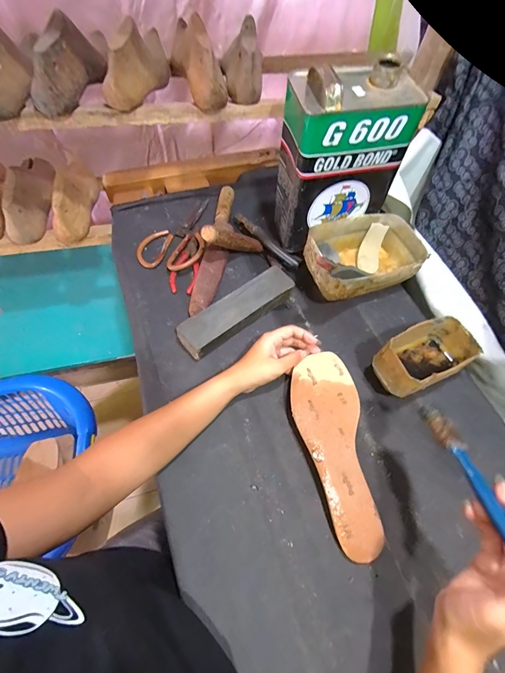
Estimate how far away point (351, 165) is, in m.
0.444
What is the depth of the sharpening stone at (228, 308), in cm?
48.1
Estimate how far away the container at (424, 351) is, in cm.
44.6
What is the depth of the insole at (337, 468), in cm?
38.7
